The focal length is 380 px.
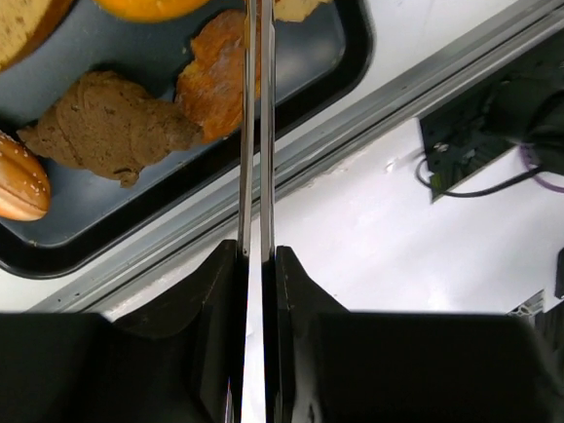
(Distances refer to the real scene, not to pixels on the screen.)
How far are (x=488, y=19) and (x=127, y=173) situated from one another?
0.360 meters

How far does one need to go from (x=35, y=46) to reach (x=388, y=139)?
0.986ft

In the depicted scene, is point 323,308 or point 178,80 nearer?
point 323,308

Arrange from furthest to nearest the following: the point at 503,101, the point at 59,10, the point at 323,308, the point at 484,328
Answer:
the point at 503,101, the point at 59,10, the point at 323,308, the point at 484,328

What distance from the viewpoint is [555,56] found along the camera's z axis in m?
0.414

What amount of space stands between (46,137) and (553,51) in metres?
0.488

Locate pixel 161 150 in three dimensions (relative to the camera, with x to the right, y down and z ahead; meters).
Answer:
(-0.077, -0.039, 0.241)

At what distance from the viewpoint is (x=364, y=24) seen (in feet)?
0.978

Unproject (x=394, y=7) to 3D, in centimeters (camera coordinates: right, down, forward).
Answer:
(9.5, -17.3, 32.2)

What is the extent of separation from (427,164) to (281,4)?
264 millimetres

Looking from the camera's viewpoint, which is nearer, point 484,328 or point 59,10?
point 484,328

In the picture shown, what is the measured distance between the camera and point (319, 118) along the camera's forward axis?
0.347 meters

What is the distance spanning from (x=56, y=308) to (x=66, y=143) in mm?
185

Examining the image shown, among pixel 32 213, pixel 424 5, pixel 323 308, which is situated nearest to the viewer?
pixel 323 308

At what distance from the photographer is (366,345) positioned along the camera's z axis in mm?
33

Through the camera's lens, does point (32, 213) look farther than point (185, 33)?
No

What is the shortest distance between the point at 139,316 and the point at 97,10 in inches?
9.49

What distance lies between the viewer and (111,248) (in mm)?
305

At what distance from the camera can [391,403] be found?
3.0cm

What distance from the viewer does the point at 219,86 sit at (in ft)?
0.891

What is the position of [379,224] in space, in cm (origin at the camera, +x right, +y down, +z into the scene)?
(11.2, 1.5, 44.3)

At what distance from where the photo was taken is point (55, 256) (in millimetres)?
304

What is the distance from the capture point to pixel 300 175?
37.1 cm
